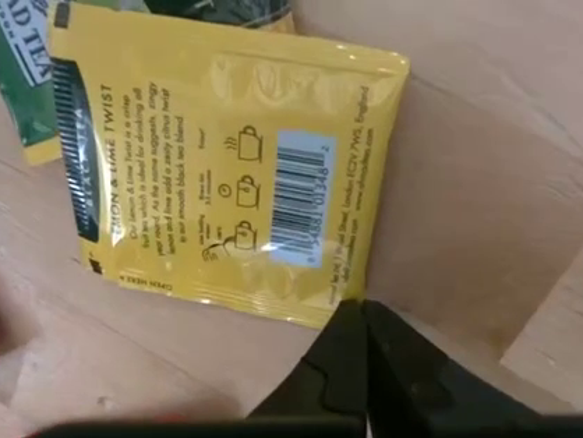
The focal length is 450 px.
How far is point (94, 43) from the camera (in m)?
0.10
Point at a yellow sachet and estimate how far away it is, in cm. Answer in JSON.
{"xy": [228, 120], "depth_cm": 9.6}
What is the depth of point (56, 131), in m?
0.11
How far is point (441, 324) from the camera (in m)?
0.10
